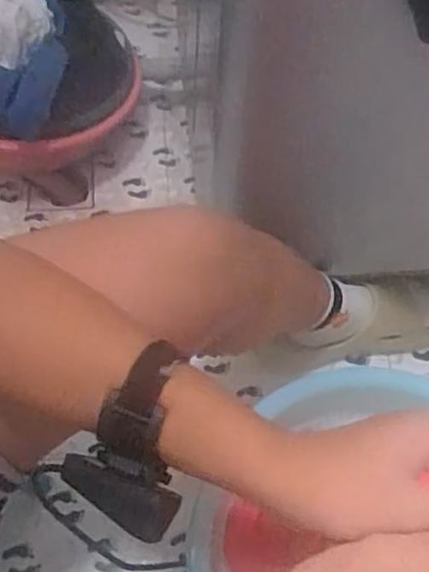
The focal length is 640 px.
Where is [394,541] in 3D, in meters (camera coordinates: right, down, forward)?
(0.086, 0.123, 0.309)

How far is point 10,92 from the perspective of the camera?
2.816ft

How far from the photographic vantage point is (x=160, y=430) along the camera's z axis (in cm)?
35.4

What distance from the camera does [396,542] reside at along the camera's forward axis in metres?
0.308

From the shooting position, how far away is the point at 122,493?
37.9 centimetres

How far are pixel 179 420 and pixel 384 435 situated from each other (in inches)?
4.28

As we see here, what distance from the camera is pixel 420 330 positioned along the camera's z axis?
0.890 m

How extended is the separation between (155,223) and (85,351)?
120 millimetres

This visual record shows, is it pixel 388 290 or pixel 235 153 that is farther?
pixel 235 153

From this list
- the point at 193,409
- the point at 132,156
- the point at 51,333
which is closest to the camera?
the point at 193,409

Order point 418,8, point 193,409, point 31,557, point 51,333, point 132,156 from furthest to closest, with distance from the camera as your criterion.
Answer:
point 132,156, point 31,557, point 418,8, point 51,333, point 193,409

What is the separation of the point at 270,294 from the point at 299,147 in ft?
1.589

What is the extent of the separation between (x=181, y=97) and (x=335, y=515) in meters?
0.893

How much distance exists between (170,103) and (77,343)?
79.5cm

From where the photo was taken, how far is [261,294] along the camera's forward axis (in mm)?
570

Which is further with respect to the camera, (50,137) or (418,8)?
(50,137)

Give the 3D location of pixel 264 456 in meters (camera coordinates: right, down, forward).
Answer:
(0.026, 0.089, 0.337)

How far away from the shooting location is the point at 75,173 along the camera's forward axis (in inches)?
41.18

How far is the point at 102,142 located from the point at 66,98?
16.2 centimetres

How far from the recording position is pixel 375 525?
1.035ft

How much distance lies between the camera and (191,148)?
105.9cm

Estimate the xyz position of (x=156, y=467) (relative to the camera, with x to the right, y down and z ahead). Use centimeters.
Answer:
(-3.3, 10.4, 37.0)
